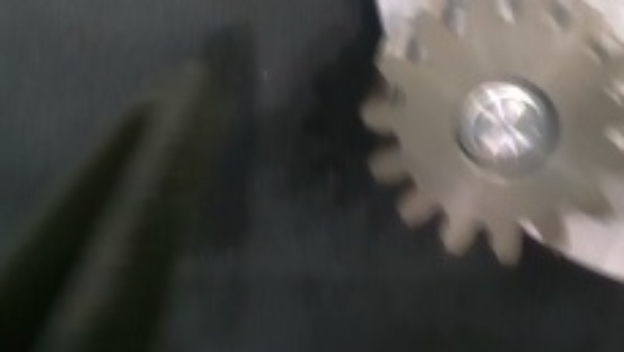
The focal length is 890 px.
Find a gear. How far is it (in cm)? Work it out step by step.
Position in the image: (510, 107)
Opposite edges: (408, 180), (616, 41)
Size in pixels = √((616 − 408)² + (180 − 41)²) = 250 px
True size ≈ 3.6 cm
Depth = focal length × true size / size in pixels = 890 × 3.6 / 250 = 12.8 cm
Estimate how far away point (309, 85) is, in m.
0.164
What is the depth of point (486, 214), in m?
0.132
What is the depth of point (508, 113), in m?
0.128
